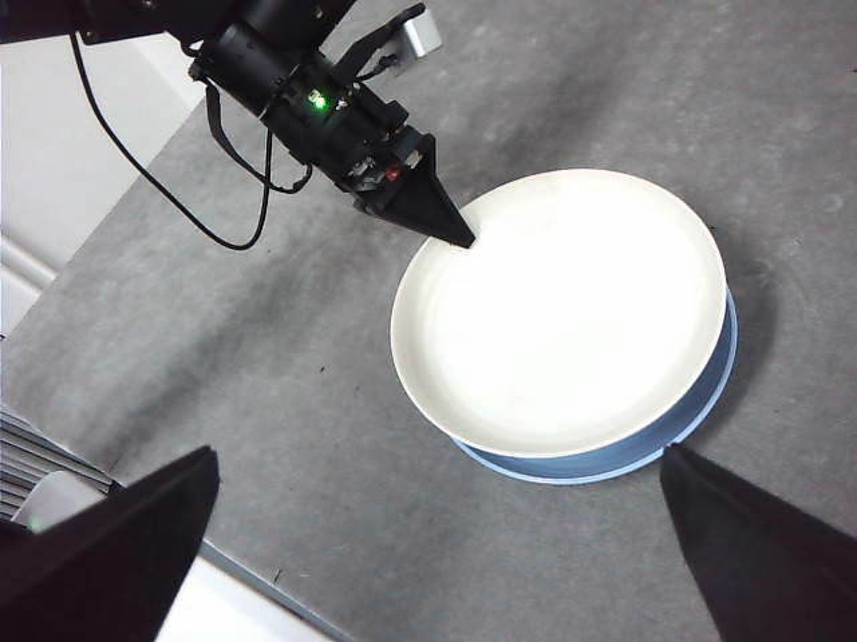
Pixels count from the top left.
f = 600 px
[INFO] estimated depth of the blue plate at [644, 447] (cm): 33.1
